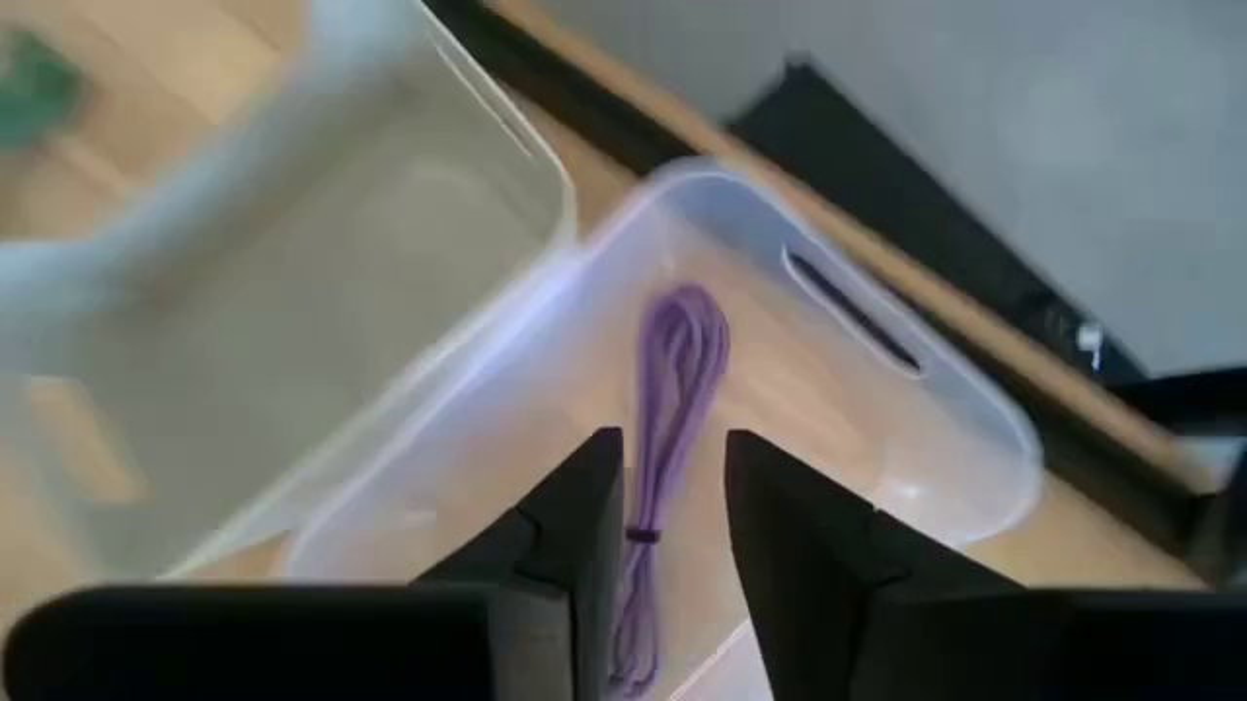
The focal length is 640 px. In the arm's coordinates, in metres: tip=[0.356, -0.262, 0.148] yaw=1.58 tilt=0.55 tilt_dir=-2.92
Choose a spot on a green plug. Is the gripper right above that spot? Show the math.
Green plug: pixel (41, 78)
Spot straight below the gripper: (694, 461)
Offset right in the picture: about -0.324 m
Offset up in the picture: about 0.188 m
Picture right, in the arm's axes = (cos(yaw), sin(yaw)) = (cos(1.58), sin(1.58)) = (-0.009, 1.000)
Picture up, in the arm's axes = (-sin(yaw), cos(yaw)) = (-1.000, -0.009)
Move = offset right * picture right + offset up * picture up = -0.324 * (-0.009, 1.000) + 0.188 * (-1.000, -0.009) = (-0.185, -0.326) m
Goal = tip + move = (0.356, -0.262) + (-0.185, -0.326) = (0.171, -0.588) m
Distance to move = sqrt((-0.185)^2 + (-0.326)^2) = 0.375 m
Lined up (within 0.02 m)? 0.375 >= 0.02, so no
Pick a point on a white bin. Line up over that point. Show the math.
White bin: pixel (916, 435)
Spot straight below the gripper: (694, 461)
Offset right in the picture: about 0.088 m
Offset up in the picture: about 0.010 m
Picture right, in the arm's axes = (cos(yaw), sin(yaw)) = (cos(1.58), sin(1.58)) = (-0.009, 1.000)
Picture up, in the arm's axes = (-sin(yaw), cos(yaw)) = (-1.000, -0.009)
Move = offset right * picture right + offset up * picture up = 0.088 * (-0.009, 1.000) + 0.010 * (-1.000, -0.009) = (-0.011, 0.088) m
Goal = tip + move = (0.356, -0.262) + (-0.011, 0.088) = (0.345, -0.174) m
Distance to move = sqrt((-0.011)^2 + 0.088^2) = 0.089 m
Lined up already (within 0.02 m)? 0.089 >= 0.02, so no
